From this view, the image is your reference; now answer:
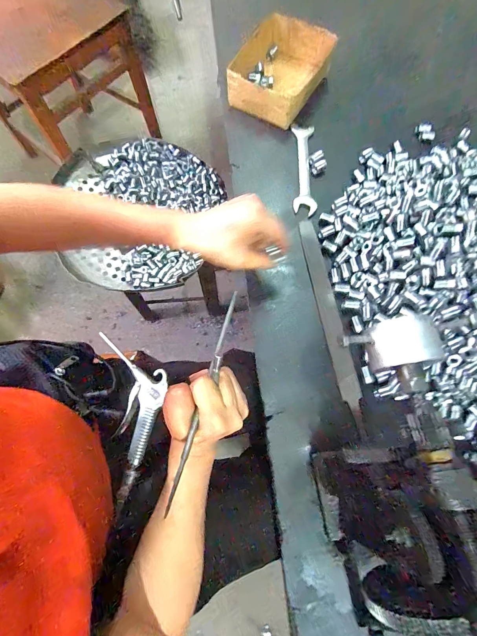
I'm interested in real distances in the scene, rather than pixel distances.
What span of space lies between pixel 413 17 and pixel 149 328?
1053 mm

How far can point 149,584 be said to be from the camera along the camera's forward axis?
0.995 feet

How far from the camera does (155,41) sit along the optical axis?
1.345 meters

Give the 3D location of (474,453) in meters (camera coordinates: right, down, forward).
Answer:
(0.262, 0.150, 0.328)

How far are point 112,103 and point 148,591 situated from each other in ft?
5.181

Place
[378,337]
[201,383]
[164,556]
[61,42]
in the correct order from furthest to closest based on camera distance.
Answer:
[61,42]
[164,556]
[201,383]
[378,337]

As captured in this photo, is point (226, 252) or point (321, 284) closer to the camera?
point (226, 252)

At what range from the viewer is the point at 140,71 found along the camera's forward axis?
52.22 inches

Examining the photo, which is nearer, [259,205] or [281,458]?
[259,205]

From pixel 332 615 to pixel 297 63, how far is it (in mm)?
762

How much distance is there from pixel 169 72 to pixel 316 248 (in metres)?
1.471

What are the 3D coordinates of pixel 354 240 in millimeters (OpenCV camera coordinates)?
(159, -106, 405)

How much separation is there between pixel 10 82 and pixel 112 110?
0.648m

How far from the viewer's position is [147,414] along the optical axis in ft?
1.333

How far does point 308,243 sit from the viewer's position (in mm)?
412

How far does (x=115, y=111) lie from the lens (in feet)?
4.184

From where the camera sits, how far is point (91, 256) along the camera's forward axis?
634mm

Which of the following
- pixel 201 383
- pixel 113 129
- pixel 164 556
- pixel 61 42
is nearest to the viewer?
pixel 201 383

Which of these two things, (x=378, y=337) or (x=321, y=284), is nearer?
(x=378, y=337)

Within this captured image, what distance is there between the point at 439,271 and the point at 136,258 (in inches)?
20.83

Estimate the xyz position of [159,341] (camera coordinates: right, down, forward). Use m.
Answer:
(-0.256, 0.077, 0.962)

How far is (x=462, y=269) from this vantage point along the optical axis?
33.6 centimetres

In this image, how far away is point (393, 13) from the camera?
70.2 centimetres
